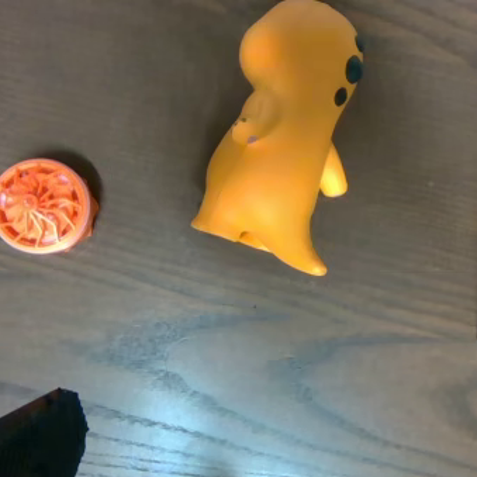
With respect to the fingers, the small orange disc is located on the left.
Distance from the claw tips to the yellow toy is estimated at 15 centimeters.
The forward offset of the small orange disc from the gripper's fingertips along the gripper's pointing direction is 16 centimeters.
